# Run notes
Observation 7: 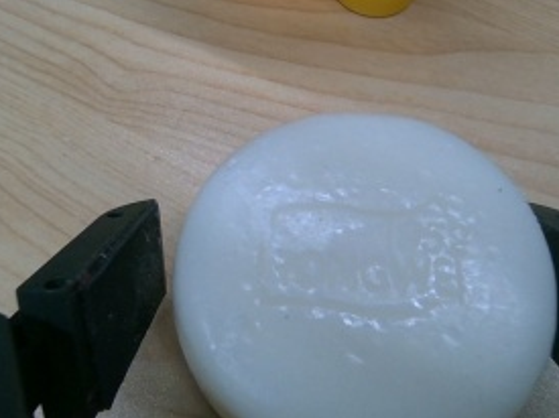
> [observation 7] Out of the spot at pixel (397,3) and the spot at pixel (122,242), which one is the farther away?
the spot at pixel (397,3)
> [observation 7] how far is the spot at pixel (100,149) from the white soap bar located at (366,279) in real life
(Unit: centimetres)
approximately 9.4 cm
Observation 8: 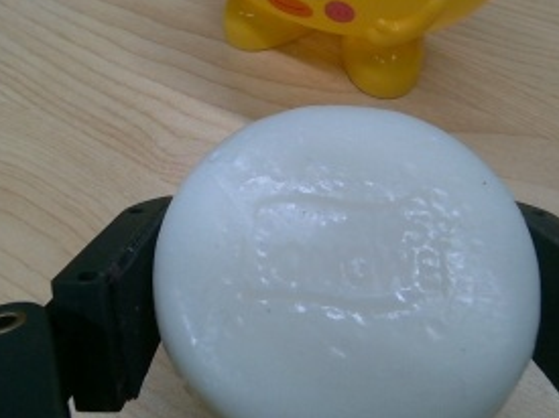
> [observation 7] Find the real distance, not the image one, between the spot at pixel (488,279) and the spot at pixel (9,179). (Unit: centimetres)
approximately 12.2 cm
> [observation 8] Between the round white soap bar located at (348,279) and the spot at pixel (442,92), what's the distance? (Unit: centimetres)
approximately 13.3 cm
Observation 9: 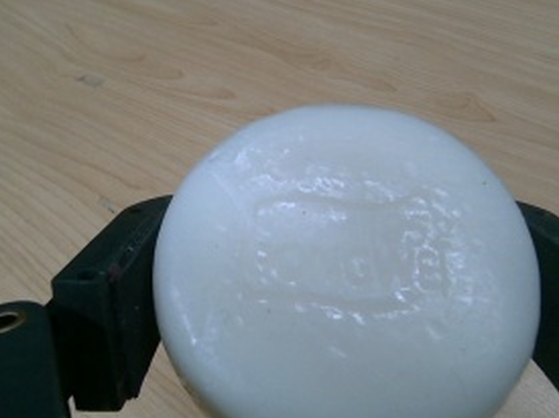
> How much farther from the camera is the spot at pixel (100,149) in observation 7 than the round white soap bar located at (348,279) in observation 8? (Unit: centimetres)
5.8 cm
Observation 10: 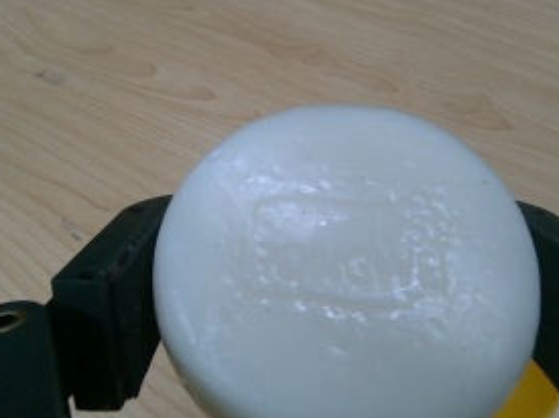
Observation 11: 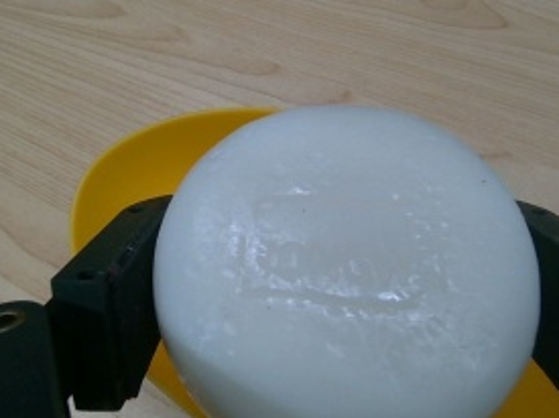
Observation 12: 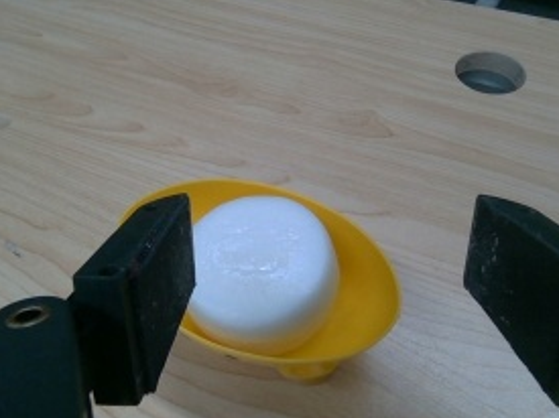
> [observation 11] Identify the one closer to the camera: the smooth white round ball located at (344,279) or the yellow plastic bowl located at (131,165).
the smooth white round ball
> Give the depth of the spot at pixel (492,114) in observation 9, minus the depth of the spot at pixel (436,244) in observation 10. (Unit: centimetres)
20.9 cm
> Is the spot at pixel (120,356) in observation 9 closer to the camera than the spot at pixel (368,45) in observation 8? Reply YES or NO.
YES
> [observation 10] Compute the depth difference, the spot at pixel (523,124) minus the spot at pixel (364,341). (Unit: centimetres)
approximately 17.9 cm
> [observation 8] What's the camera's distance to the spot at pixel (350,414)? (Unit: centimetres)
approximately 6.1 cm
